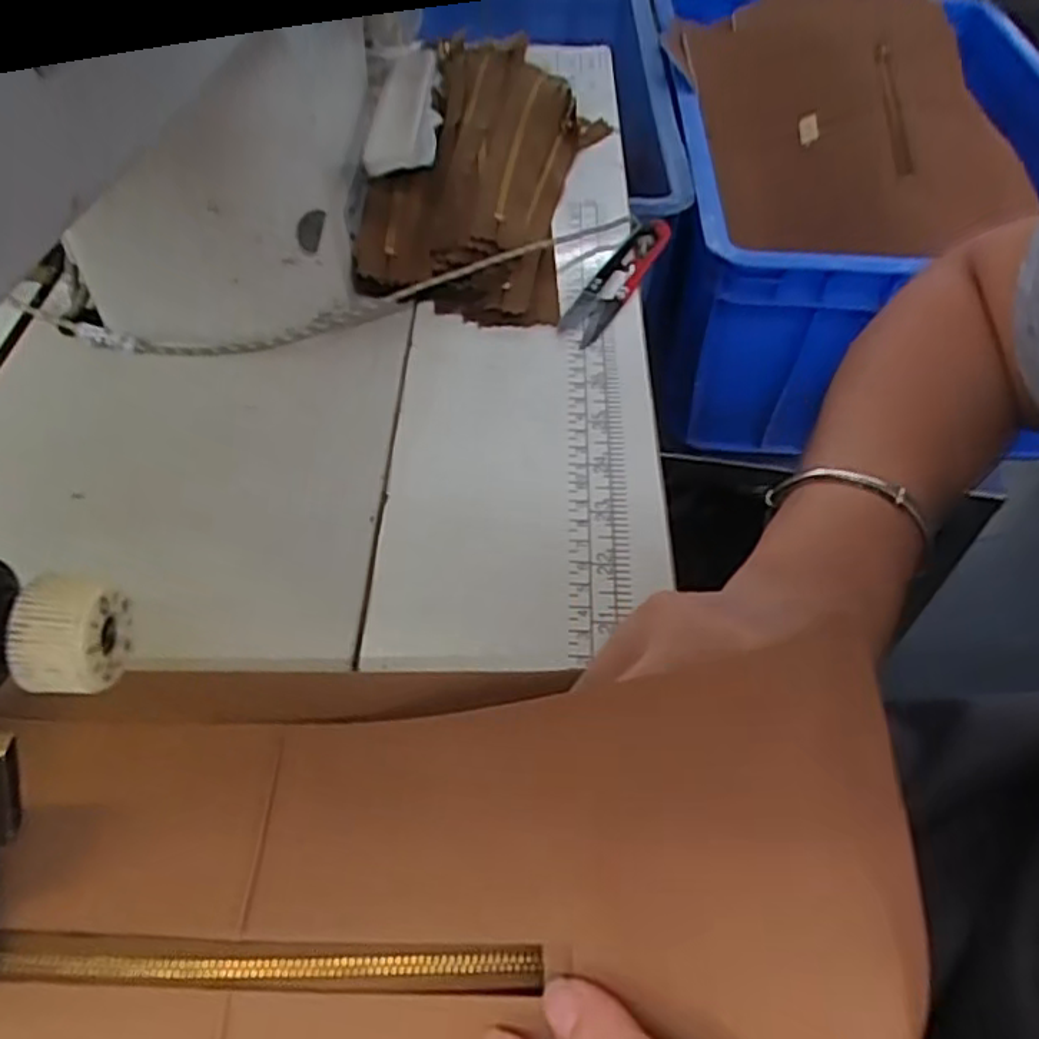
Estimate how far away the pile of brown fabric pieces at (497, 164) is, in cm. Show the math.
Endpoints: (522, 39), (445, 313)
Real size: about 16.3 cm
Size in the image = sqrt((522 - 445)^2 + (313 - 39)^2) = 285 px
Focal length: about 820 px
Depth = focal length * real size / size in the image = 820 * 16.3 / 285 = 46.9 cm
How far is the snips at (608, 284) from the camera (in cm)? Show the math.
Endpoints: (663, 220), (573, 333)
Real size: about 7.5 cm
Size in the image = sqrt((663 - 573)^2 + (333 - 220)^2) = 144 px
Depth = focal length * real size / size in the image = 820 * 7.5 / 144 = 42.7 cm
